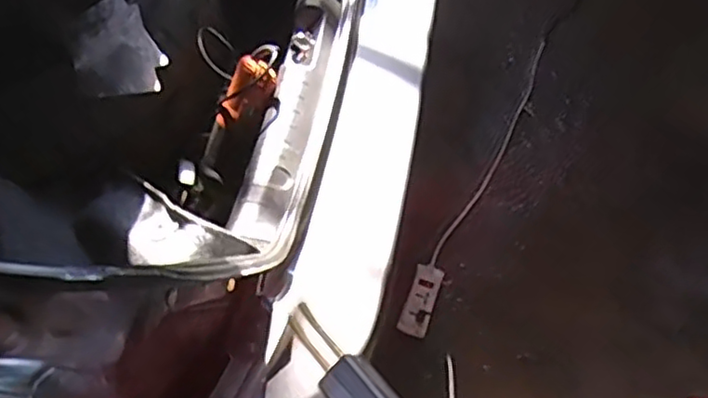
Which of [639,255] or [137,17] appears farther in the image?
[639,255]

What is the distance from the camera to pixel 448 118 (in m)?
1.65

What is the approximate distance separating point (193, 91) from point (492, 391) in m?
0.89

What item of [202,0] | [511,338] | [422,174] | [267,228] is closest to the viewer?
[267,228]

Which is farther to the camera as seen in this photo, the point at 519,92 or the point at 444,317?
the point at 519,92

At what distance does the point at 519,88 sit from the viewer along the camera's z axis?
170.5 centimetres

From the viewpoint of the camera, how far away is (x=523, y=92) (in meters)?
1.70

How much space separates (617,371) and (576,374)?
3.29 inches

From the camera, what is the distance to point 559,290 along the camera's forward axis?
1490 millimetres

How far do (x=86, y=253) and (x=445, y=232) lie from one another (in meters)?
0.88

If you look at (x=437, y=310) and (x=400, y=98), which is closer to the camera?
(x=400, y=98)

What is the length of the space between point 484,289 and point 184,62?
2.849 ft

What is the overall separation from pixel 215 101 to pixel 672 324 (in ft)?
3.74

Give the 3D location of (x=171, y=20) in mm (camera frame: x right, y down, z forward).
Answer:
(-254, -247, 909)

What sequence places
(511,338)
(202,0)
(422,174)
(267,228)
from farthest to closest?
1. (422,174)
2. (511,338)
3. (202,0)
4. (267,228)

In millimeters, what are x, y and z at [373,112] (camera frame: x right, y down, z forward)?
(32, -136, 1036)

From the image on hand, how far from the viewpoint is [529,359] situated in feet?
4.65

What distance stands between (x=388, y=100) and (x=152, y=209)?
40.3 cm

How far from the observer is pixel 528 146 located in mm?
1670

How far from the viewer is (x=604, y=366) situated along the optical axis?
4.543 ft

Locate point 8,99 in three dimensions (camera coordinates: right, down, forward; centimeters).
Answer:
(-45.9, -13.3, 87.0)

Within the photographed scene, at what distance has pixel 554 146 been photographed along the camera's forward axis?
1678 millimetres

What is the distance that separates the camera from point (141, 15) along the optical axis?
0.89 metres
